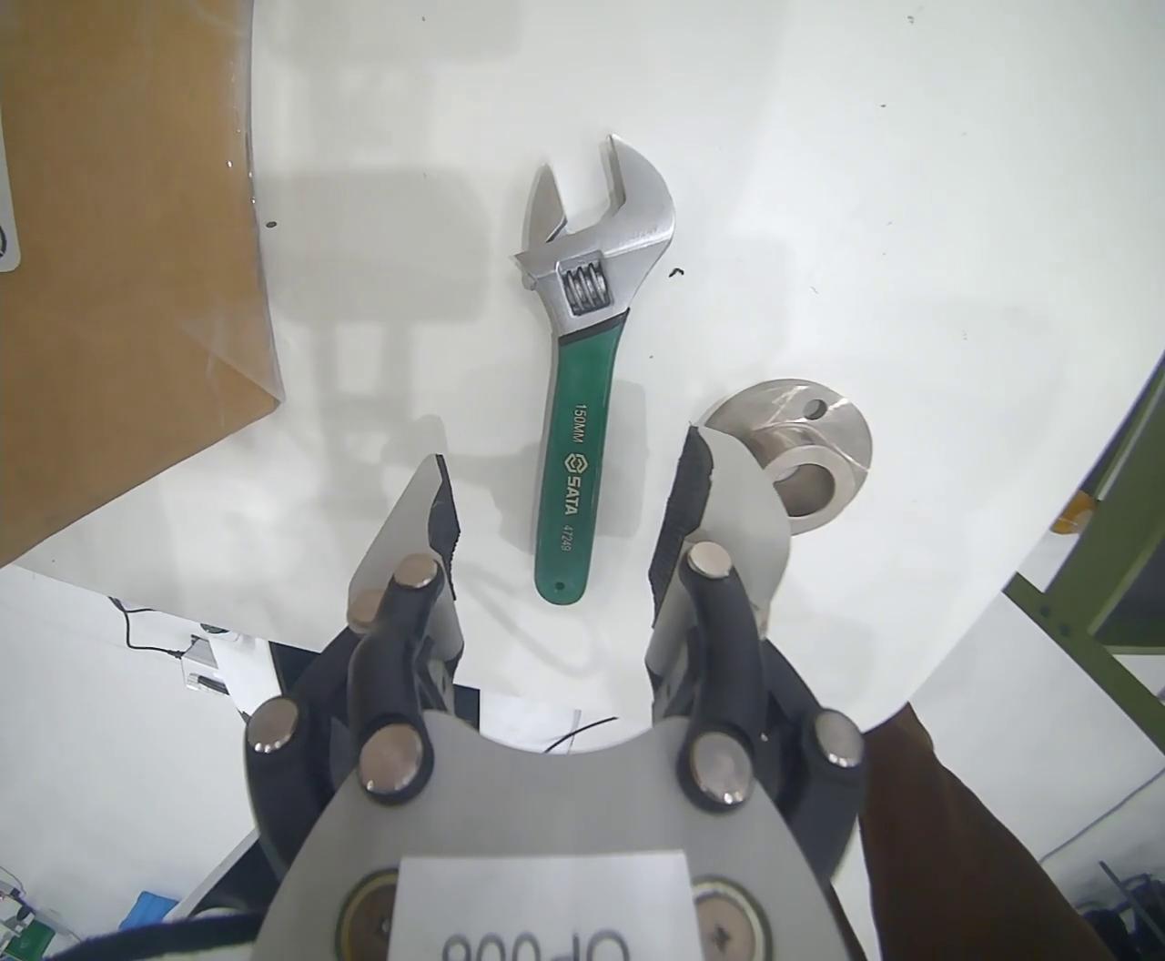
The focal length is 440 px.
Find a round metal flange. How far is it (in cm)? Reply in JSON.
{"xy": [811, 441], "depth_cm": 12.7}
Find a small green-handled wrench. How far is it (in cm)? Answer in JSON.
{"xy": [588, 275], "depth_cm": 12.2}
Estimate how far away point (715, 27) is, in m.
0.099
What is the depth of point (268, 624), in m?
0.214
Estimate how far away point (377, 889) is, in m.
0.048
